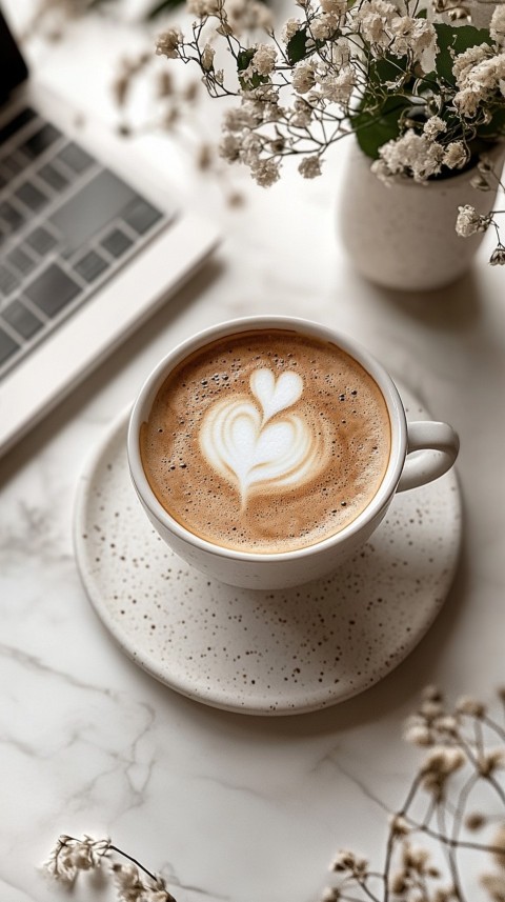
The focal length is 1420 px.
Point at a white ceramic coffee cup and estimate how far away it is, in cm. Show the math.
Pixel: (329, 546)
Edges: (143, 505), (456, 439)
Size in the image = √((456 − 143)² + (505 − 439)²) = 320 px
Real size ≈ 11.2 cm
Depth = focal length × real size / size in the image = 1420 × 11.2 / 320 = 49.7 cm
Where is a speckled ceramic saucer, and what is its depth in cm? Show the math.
Pixel: (264, 623)
Edges: (84, 585), (438, 610)
Size in the image = √((438 − 84)² + (610 − 585)²) = 355 px
Real size ≈ 13.5 cm
Depth = focal length × real size / size in the image = 1420 × 13.5 / 355 = 54.0 cm
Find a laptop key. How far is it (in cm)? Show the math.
Pixel: (52, 291)
Edges: (31, 300), (73, 280)
Size in the image = √((73 − 31)² + (300 − 280)²) = 47 px
Real size ≈ 2.0 cm
Depth = focal length × real size / size in the image = 1420 × 2.0 / 47 = 60.4 cm
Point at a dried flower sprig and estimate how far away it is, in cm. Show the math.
Pixel: (95, 859)
Edges: (53, 849), (175, 900)
Size in the image = √((175 − 53)² + (900 − 849)²) = 132 px
Real size ≈ 4.7 cm
Depth = focal length × real size / size in the image = 1420 × 4.7 / 132 = 50.6 cm
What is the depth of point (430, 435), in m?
0.505
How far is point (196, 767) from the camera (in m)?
0.526
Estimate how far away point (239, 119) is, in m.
0.509
